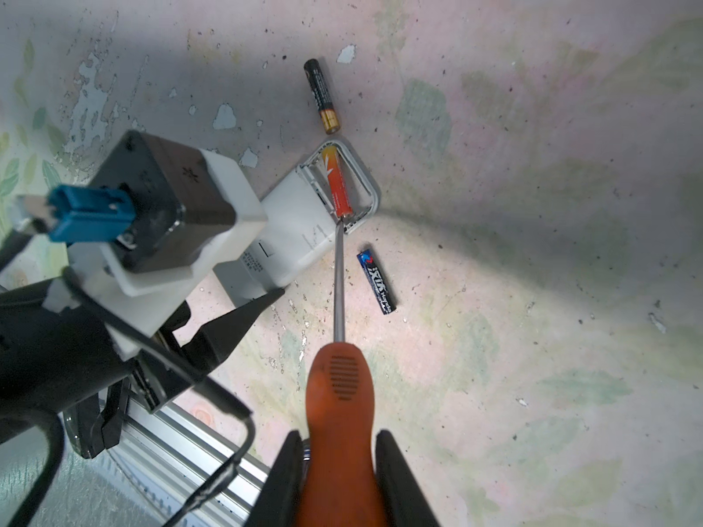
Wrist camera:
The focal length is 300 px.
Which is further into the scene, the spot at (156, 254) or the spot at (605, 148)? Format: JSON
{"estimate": "spot at (605, 148)"}
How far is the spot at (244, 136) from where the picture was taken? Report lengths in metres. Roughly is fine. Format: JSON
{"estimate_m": 0.22}
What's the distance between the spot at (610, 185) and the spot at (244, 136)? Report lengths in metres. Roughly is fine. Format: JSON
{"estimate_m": 0.23}
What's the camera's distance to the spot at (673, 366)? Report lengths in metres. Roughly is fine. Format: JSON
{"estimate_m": 0.17}
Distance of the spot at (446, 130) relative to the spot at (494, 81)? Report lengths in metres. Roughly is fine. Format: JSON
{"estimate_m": 0.03}
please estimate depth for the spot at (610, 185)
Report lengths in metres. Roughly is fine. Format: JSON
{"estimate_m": 0.17}
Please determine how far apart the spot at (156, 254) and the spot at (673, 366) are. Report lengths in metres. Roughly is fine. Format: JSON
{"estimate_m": 0.25}
